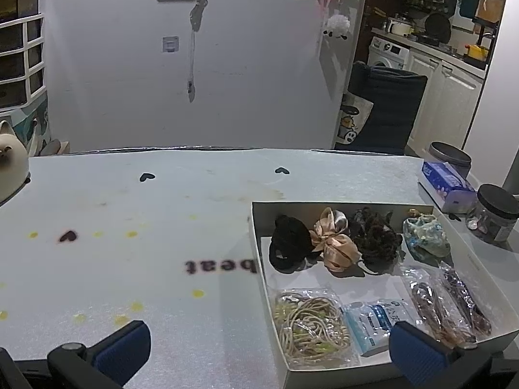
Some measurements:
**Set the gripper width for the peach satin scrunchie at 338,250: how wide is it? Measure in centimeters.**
4.7cm

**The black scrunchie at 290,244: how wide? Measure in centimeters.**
5.7cm

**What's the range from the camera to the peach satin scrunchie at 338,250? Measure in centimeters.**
47.5cm

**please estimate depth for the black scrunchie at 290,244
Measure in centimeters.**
47.5cm

